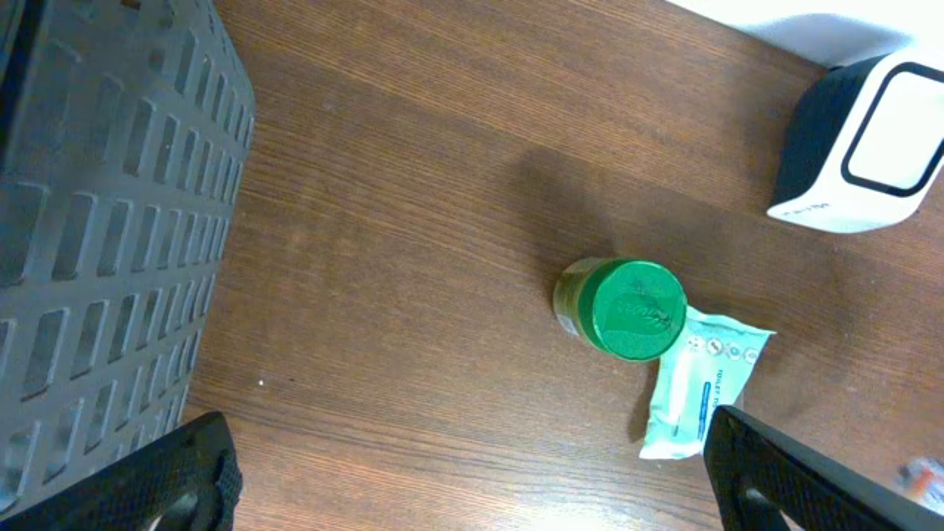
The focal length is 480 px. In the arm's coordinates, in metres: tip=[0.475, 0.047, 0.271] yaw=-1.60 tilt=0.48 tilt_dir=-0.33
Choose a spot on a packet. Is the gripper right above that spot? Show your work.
Packet: at (705, 366)
Where the gripper would land: (417, 310)
Error right in the picture ≈ 0.230 m
Error up in the picture ≈ -0.044 m
Picture right, in the arm's axes = (cos(yaw), sin(yaw)) = (cos(-1.60), sin(-1.60)) = (-0.029, -1.000)
Picture up, in the arm's axes = (-sin(yaw), cos(yaw)) = (1.000, -0.029)
Move = error right × picture right + error up × picture up = 0.230 × (-0.029, -1.000) + (-0.044) × (1.000, -0.029) = (-0.051, -0.229) m
Goal = tip + move = (0.475, 0.047) + (-0.051, -0.229) = (0.424, -0.182) m
Distance to move = √((-0.051)² + (-0.229)²) = 0.235 m
Lined up (within 0.02 m)? 0.235 ≥ 0.02, so no
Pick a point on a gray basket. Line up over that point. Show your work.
Gray basket: at (129, 102)
Where the gripper would land: (417, 310)
Error right in the picture ≈ -0.105 m
Error up in the picture ≈ 0.089 m
Picture right, in the arm's axes = (cos(yaw), sin(yaw)) = (cos(-1.60), sin(-1.60)) = (-0.029, -1.000)
Picture up, in the arm's axes = (-sin(yaw), cos(yaw)) = (1.000, -0.029)
Move = error right × picture right + error up × picture up = -0.105 × (-0.029, -1.000) + 0.089 × (1.000, -0.029) = (0.092, 0.102) m
Goal = tip + move = (0.475, 0.047) + (0.092, 0.102) = (0.567, 0.149) m
Distance to move = √(0.092² + 0.102²) = 0.137 m
Lined up before the move (within 0.02 m)? 0.137 ≥ 0.02, so no
